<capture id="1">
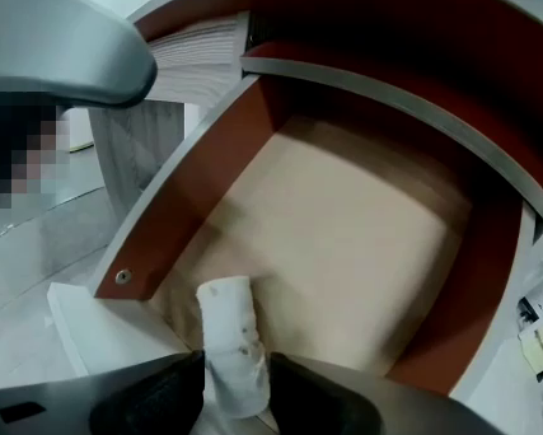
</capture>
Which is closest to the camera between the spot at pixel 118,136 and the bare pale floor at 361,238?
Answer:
The bare pale floor at 361,238
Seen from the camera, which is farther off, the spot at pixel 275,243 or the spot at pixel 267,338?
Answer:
The spot at pixel 275,243
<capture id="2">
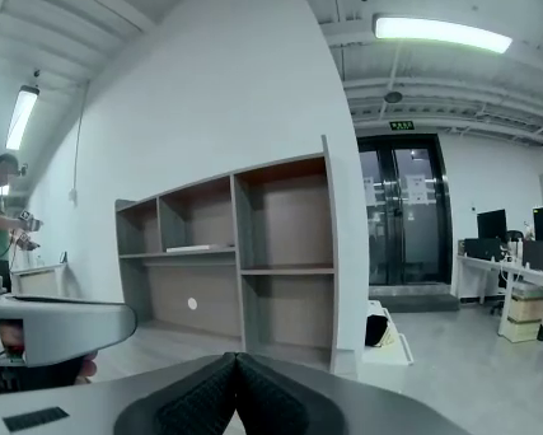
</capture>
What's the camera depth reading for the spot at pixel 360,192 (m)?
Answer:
Approx. 0.560m
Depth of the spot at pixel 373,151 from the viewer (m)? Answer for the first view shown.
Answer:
Approx. 0.151m
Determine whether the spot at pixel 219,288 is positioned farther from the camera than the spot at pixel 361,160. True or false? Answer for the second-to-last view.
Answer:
False
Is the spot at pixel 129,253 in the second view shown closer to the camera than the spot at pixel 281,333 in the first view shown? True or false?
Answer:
False
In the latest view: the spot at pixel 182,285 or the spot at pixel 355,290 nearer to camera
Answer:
The spot at pixel 355,290
